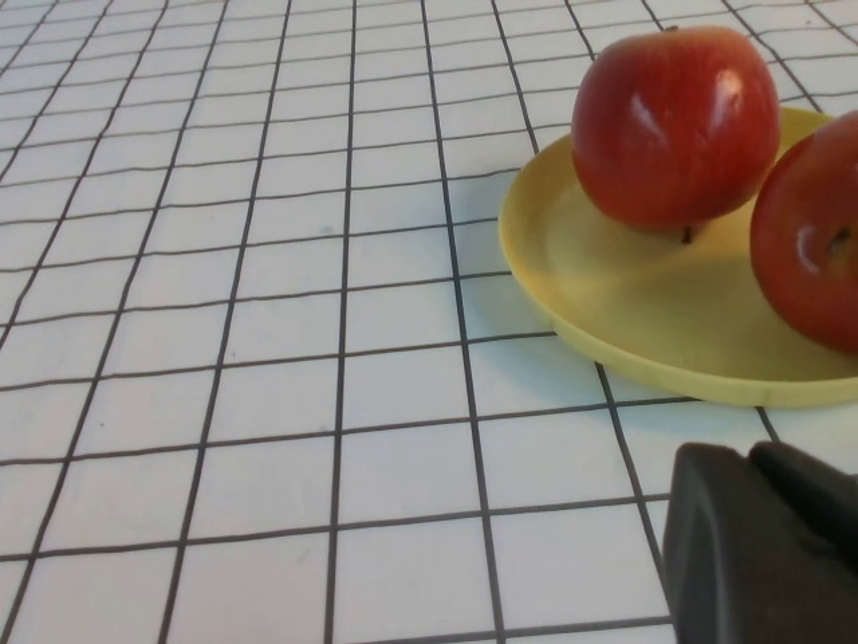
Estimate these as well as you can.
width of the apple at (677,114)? about 77 millimeters
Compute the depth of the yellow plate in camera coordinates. about 309 millimeters
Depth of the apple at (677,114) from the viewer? about 297 millimeters
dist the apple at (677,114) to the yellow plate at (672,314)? about 74 millimeters
